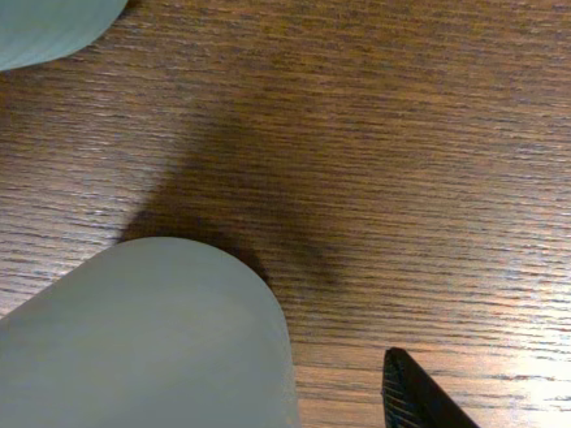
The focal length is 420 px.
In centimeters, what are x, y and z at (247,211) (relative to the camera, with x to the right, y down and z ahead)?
(-0.9, -0.1, 10.5)

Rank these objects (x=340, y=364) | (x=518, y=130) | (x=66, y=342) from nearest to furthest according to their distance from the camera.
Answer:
(x=66, y=342) → (x=518, y=130) → (x=340, y=364)

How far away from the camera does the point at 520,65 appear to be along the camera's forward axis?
0.280ft

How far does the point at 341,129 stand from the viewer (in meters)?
0.096

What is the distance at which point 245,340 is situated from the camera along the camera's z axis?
8.2cm

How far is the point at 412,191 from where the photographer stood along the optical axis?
3.85 inches

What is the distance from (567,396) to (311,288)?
0.079m

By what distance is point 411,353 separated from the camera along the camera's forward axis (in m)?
0.112

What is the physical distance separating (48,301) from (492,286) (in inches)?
3.87

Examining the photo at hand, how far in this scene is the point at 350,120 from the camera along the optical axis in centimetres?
9.5

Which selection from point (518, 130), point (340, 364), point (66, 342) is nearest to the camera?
point (66, 342)

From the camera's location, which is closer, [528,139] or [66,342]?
[66,342]

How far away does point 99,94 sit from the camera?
3.97 inches

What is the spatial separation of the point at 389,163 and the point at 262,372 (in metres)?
0.053

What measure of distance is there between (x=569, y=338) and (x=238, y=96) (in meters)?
0.104

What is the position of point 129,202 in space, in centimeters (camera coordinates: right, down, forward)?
(-3.8, -0.3, 10.9)

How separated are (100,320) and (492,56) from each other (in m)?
0.091

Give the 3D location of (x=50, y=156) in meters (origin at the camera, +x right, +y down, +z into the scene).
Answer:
(-0.057, -0.014, 0.108)

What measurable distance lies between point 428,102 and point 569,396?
92mm

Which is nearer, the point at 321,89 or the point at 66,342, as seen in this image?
the point at 66,342

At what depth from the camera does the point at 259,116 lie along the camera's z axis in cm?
9.7

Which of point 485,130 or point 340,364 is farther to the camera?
point 340,364

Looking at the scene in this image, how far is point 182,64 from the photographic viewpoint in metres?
0.096
